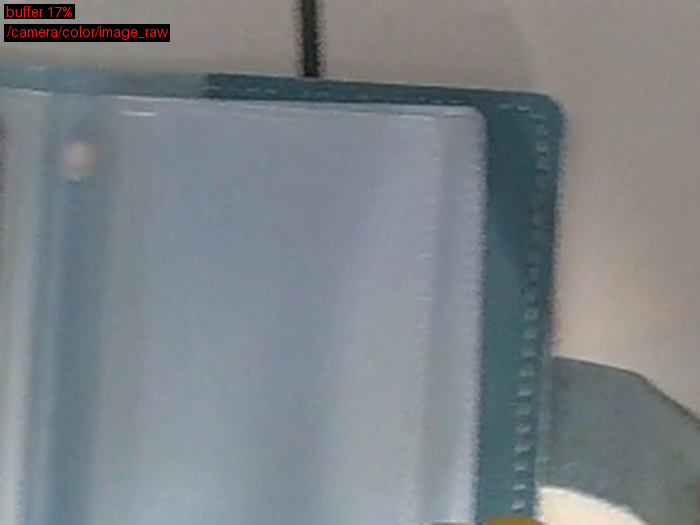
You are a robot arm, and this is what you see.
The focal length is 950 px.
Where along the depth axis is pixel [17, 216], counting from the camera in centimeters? roughly 15.5 centimeters
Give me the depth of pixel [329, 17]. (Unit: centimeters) roughly 15.6 centimeters
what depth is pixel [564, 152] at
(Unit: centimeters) roughly 15.0 centimeters
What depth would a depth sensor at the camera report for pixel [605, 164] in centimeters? roughly 15.0 centimeters
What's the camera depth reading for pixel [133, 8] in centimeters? roughly 16.1 centimeters
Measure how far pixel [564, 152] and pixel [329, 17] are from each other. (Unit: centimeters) roughly 4.5 centimeters
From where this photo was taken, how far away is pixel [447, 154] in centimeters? roughly 15.2 centimeters
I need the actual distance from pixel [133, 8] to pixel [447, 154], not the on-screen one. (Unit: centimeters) roughly 5.8 centimeters
